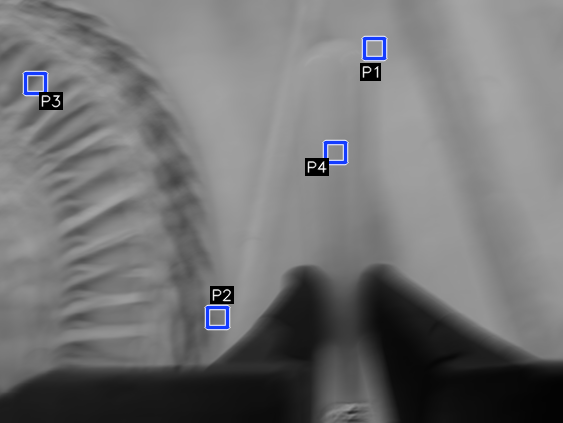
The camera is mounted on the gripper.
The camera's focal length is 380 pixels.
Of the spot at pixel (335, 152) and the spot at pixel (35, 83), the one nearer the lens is the spot at pixel (335, 152).
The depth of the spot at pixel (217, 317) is 17.7 cm.
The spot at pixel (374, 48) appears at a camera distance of 19.3 cm.
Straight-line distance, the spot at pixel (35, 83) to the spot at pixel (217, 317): 15.3 cm.
